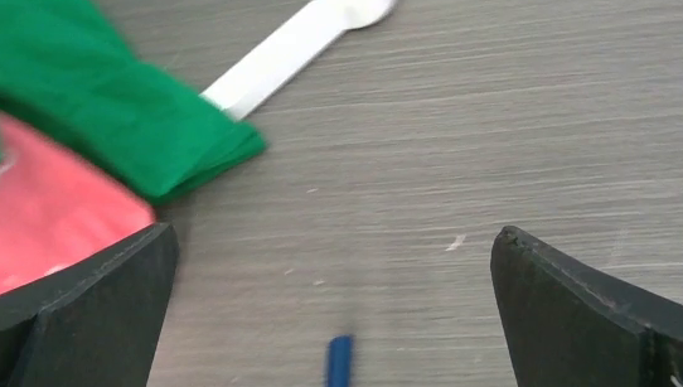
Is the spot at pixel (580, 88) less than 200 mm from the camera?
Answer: no
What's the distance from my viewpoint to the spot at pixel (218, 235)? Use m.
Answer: 0.368 m
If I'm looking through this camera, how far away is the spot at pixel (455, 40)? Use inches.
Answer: 15.6 in
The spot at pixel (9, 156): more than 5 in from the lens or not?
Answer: yes
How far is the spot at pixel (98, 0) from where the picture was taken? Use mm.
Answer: 491 mm
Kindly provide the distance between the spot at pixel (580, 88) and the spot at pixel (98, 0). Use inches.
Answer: 16.5 in
